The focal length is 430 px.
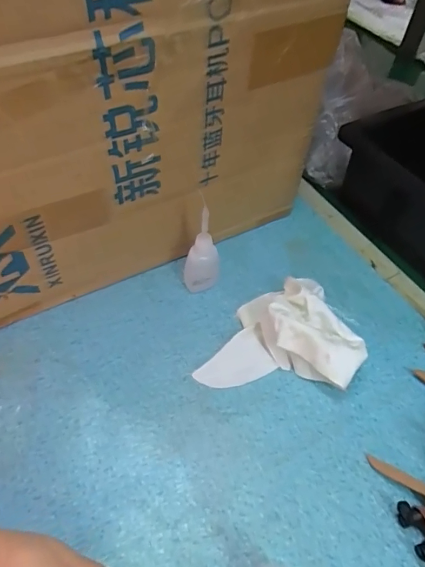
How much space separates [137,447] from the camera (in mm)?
327

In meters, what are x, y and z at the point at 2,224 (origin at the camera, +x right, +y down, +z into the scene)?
(-0.144, -0.041, 0.299)

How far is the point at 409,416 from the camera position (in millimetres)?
353

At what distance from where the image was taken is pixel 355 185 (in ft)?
1.614

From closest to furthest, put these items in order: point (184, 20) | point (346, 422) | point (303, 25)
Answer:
point (184, 20) → point (303, 25) → point (346, 422)

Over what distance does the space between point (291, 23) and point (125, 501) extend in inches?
14.17

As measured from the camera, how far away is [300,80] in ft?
1.162

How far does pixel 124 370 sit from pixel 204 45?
0.255 meters

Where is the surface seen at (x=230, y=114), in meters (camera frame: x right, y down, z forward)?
(0.014, -0.132, 0.340)

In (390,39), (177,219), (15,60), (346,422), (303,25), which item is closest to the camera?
(15,60)

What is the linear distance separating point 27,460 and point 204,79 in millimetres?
303

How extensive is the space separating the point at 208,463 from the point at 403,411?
6.50 inches

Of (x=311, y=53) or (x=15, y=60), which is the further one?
(x=311, y=53)

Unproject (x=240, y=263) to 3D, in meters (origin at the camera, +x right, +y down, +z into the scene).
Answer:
(0.030, -0.021, 0.451)

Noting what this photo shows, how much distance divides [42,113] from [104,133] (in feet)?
0.140

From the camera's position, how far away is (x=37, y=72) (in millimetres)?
243

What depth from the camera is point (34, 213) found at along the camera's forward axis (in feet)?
1.012

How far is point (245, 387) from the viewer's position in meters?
0.363

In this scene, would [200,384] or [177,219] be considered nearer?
[200,384]

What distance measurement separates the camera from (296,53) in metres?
0.332

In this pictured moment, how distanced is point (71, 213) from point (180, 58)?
135 millimetres

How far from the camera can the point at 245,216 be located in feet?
1.496
